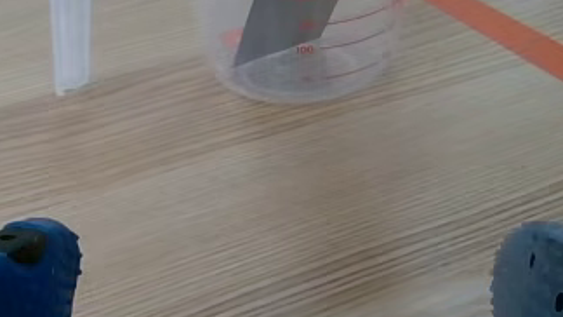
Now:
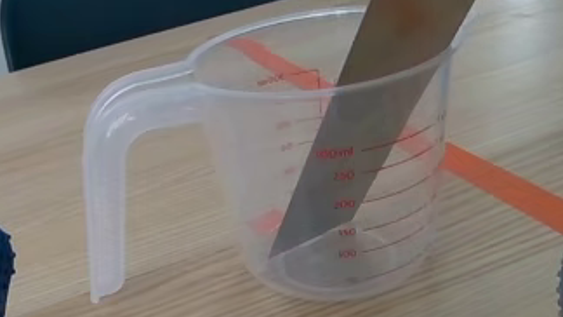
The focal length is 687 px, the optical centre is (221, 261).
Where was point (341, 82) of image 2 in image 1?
out of view
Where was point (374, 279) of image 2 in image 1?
[332, 80]
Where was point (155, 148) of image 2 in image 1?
out of view
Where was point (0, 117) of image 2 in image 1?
out of view
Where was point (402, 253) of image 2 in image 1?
[361, 55]
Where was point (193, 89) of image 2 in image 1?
out of view
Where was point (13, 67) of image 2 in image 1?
out of view
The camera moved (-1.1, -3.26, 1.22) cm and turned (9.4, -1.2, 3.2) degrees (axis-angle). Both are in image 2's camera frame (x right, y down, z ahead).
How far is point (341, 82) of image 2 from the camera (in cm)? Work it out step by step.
In image 1: out of view, so can't triangulate
Depth by eye ≈ 19.6 cm
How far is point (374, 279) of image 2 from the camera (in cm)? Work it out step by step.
In image 1: (332, 80)
Lens distortion: small
Without the rotation = (332, 80) rotated by (-9.4, 1.2, -3.2) degrees = (336, 190)
Shift in y = 190 − 279 = -89 px
Pixels from centre = 190 − 261 = -71 px
Depth = (focal length × move down − pixels from centre × move ahead) ÷ shift = (687 × (-3.26) − (-71) × 1.22) ÷ (-89) = (-2239.62 − (-86.62)) ÷ (-89) = -2153 ÷ (-89) = 24.2 cm
